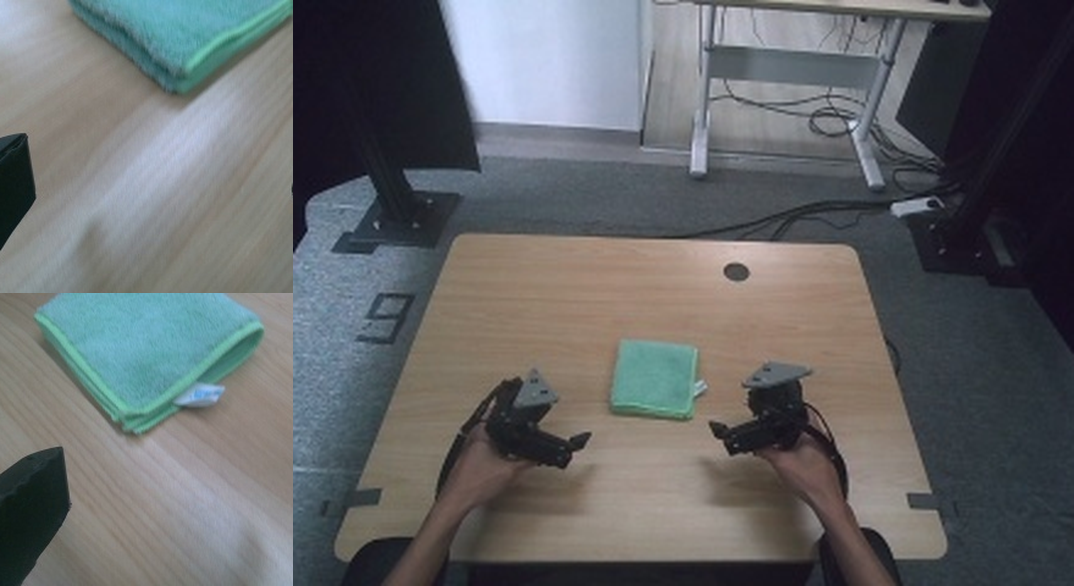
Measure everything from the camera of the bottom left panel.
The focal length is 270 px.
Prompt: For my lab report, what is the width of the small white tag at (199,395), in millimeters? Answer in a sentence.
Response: Width-wise, the small white tag at (199,395) comes in at 16 mm.

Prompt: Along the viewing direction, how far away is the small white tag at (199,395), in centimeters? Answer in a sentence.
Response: The small white tag at (199,395) has a depth from the camera of 17.4 cm.

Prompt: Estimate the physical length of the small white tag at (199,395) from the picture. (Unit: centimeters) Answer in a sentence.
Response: The estimate for the length of the small white tag at (199,395) is 2.6 cm.

